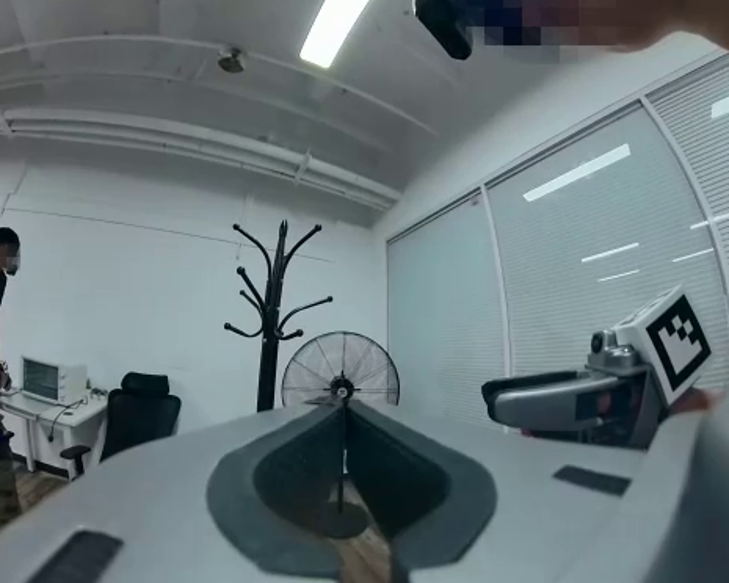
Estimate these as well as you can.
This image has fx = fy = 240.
Straight-line distance, point <152, 375> to the stand at <268, 344>: 1.43 m.
Straight-line distance, point <344, 260> to point <235, 359>: 1.36 m.
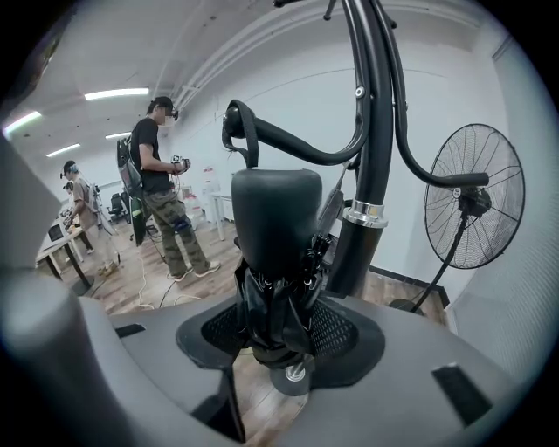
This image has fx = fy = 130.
Straight-line distance, point <370, 298> to the folded black fabric umbrella at <272, 319>: 1.42 m.
Straight-line distance, point <226, 158> to the tall black metal coat stand at <377, 166>: 2.56 m.
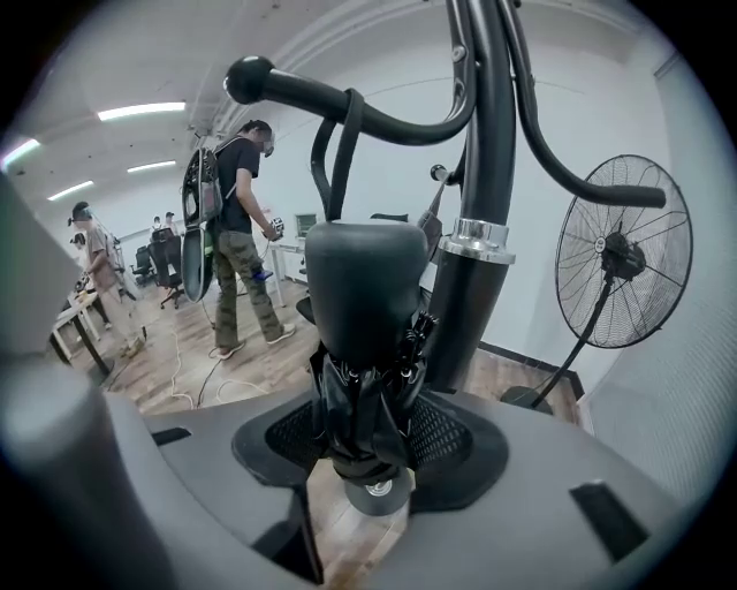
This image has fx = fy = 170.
Straight-line distance, point <400, 171> to the umbrella at <358, 310>: 1.53 m.
Straight-line distance, point <268, 368> to point <211, 314>: 1.40 m.
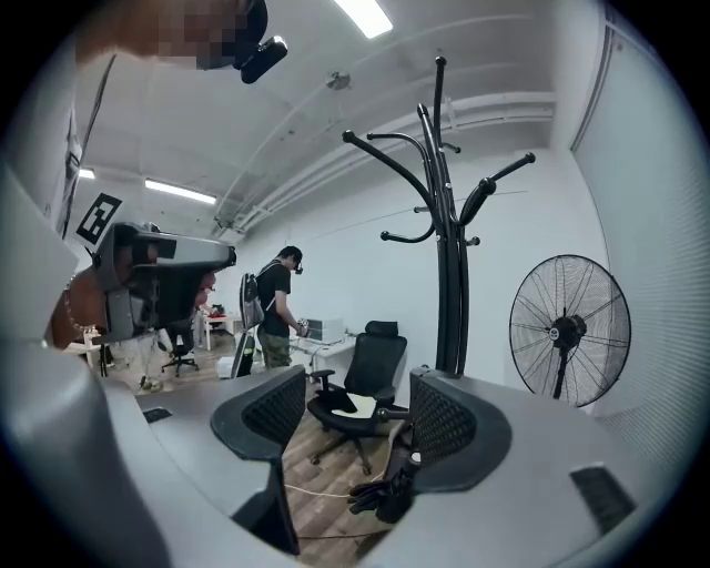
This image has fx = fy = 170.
Straight-line distance, the stand at <448, 245> to point <378, 317>: 1.53 m.
Straight-line distance, point <294, 285> to point <312, 357>: 1.46 m.
